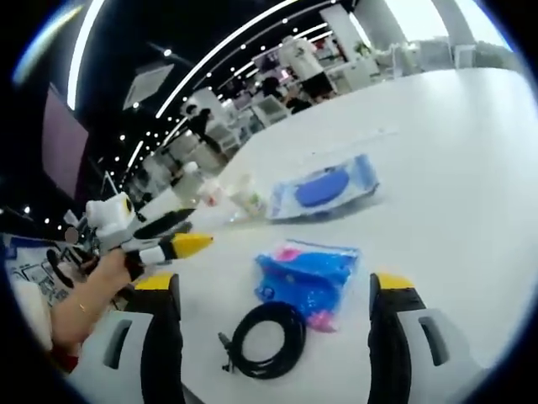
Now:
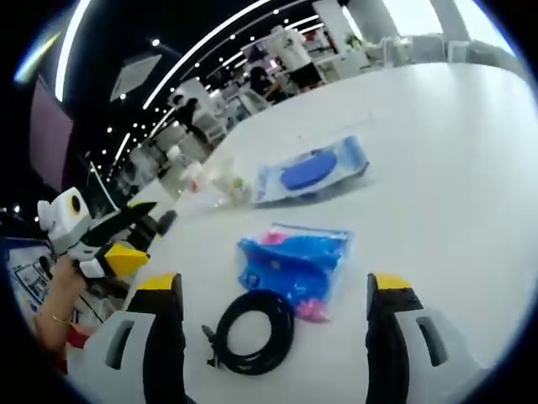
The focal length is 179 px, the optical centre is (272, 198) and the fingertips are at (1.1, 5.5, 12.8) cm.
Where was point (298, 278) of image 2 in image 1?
[311, 291]
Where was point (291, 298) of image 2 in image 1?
[303, 310]
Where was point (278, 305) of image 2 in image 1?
[291, 316]
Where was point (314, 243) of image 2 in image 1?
[326, 260]
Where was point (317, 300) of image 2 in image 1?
[327, 312]
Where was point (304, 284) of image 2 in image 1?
[316, 298]
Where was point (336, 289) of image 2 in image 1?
[345, 303]
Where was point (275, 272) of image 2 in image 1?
[289, 286]
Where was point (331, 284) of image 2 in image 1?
[341, 297]
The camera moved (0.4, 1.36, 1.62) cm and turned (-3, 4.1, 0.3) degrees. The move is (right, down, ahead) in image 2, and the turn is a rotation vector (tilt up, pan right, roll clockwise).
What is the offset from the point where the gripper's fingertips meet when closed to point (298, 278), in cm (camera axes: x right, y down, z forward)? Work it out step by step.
Match in image 1: (311, 291)
Lens distortion: too large to triangulate
Depth ≈ 17.9 cm
Right of the camera ≈ 2.8 cm
Down from the camera ≈ 8.6 cm
From the fingertips = (right, down, depth) − fingertips = (2.8, 8.6, 17.9) − (1.1, 5.5, 12.8) = (1.7, 3.1, 5.1) cm
Between the fingers? no
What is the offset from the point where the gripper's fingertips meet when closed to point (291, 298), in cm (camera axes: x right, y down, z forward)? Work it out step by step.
Match in image 1: (303, 310)
Lens distortion: too large to triangulate
Depth ≈ 17.0 cm
Right of the camera ≈ 2.0 cm
Down from the camera ≈ 10.7 cm
From the fingertips = (right, down, depth) − fingertips = (2.0, 10.7, 17.0) − (1.1, 5.5, 12.8) = (0.9, 5.2, 4.2) cm
Between the fingers? no
